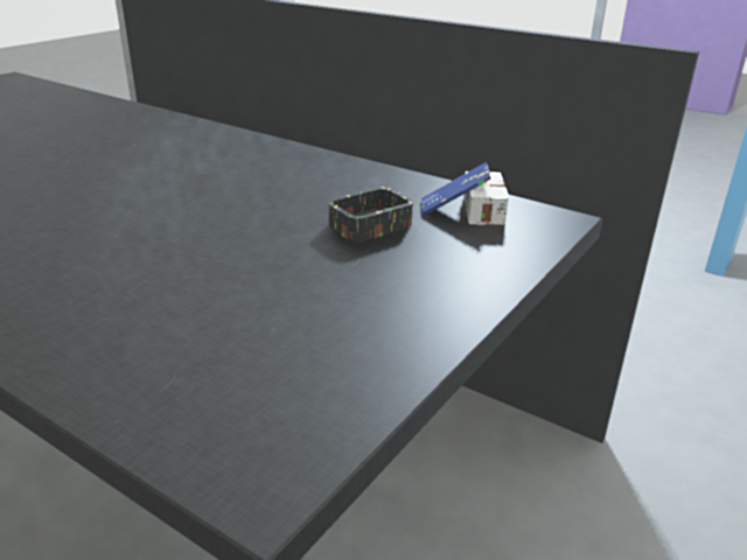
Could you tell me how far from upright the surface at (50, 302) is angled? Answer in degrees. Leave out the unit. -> 90
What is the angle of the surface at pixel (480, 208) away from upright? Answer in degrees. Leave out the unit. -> 0
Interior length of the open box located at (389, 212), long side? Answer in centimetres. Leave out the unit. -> 8.3
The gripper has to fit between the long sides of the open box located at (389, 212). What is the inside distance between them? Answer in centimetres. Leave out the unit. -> 5.7
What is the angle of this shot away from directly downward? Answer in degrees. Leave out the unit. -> 61
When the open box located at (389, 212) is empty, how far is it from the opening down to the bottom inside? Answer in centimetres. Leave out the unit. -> 2.5
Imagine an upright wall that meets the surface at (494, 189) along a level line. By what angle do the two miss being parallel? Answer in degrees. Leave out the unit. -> 90
